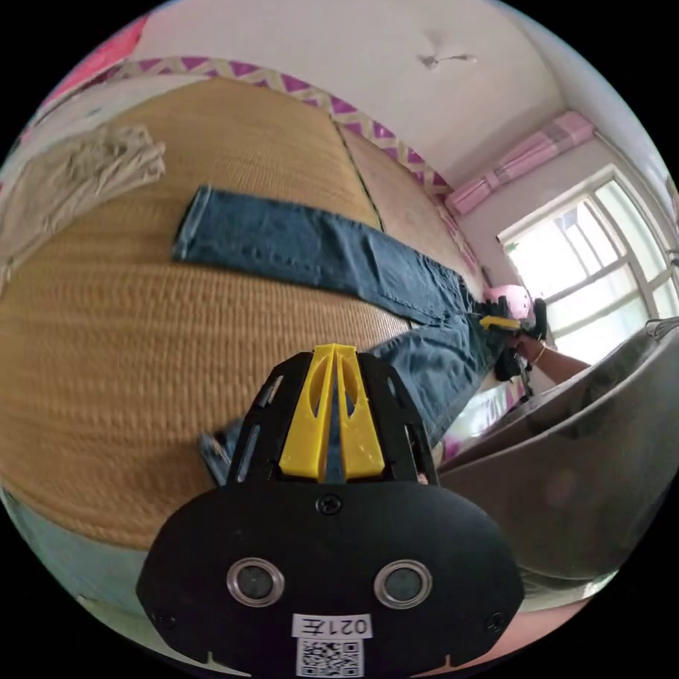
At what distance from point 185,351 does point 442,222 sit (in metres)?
1.982

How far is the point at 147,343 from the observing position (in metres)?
0.194

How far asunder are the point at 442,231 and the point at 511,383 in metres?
1.171

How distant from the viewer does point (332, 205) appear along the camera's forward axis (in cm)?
52.1

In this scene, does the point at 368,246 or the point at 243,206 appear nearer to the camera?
the point at 243,206

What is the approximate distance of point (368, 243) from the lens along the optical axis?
0.523 meters

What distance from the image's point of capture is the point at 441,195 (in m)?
2.170

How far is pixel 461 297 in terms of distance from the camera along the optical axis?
2.914 feet

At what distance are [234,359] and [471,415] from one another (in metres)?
0.721

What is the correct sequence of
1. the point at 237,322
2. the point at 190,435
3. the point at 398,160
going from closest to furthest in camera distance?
the point at 190,435 < the point at 237,322 < the point at 398,160

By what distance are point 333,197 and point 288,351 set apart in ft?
1.649

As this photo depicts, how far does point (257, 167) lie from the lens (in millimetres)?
415

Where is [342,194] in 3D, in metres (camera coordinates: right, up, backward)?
(0.012, 0.468, -0.589)

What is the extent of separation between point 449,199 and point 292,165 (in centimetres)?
241.0

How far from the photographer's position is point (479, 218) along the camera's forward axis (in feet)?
6.200

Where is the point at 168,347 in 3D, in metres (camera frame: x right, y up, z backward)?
(-0.211, -0.008, -0.209)

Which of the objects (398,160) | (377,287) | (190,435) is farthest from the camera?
(398,160)

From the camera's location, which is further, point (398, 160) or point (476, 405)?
point (398, 160)

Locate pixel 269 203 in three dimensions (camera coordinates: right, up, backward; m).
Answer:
(-0.147, 0.291, -0.382)

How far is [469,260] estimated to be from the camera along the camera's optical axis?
5.133 feet

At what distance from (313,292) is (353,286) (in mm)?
97

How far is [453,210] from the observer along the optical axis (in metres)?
2.113
